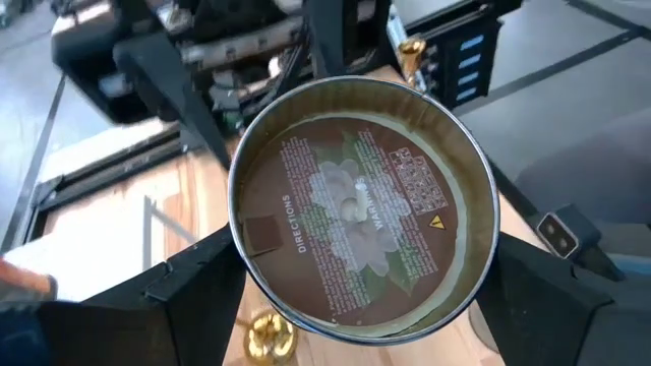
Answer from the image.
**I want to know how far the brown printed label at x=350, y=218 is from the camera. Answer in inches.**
about 4.0 inches

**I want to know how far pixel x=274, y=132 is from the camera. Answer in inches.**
about 4.4 inches

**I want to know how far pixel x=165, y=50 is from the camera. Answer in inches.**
about 6.9 inches

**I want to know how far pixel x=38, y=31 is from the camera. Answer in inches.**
about 167.4 inches

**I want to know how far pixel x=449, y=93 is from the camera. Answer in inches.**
about 29.3 inches

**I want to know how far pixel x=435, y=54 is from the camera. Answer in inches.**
about 26.5 inches

